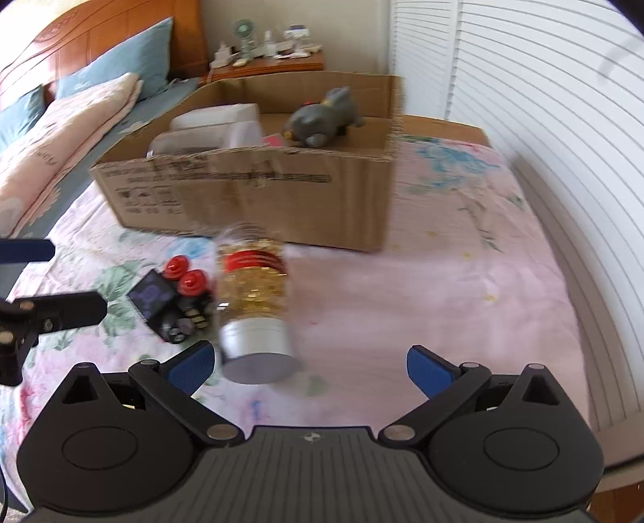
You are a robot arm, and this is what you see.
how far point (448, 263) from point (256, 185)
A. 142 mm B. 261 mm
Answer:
A.
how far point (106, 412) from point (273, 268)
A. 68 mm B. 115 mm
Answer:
B.
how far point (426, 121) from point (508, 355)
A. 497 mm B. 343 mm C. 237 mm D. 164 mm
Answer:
B.
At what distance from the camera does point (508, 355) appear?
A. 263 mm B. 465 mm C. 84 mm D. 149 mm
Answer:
D.
